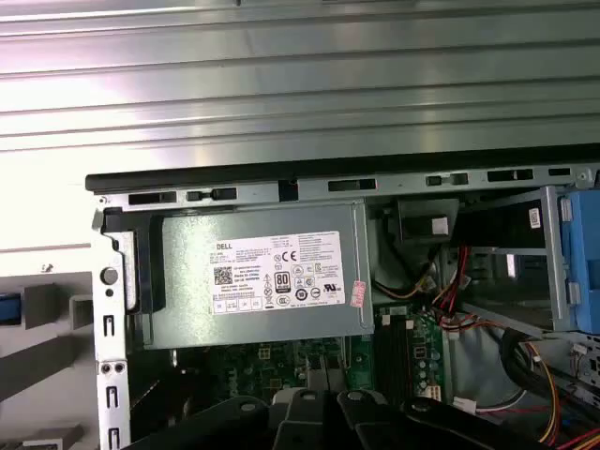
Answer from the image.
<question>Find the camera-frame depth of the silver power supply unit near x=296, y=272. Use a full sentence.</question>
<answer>In camera coordinates, the silver power supply unit near x=296, y=272 has a depth of 8.5 inches.</answer>
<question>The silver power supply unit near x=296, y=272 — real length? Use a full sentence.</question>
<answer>The longest visible dimension of the silver power supply unit near x=296, y=272 is 4.6 inches.</answer>
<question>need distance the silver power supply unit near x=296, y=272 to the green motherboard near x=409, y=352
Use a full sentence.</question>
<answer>The distance from the silver power supply unit near x=296, y=272 to the green motherboard near x=409, y=352 is 7.6 inches.</answer>
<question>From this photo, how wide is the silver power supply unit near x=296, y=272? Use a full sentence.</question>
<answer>The silver power supply unit near x=296, y=272 is approximately 3.0 inches in width.</answer>
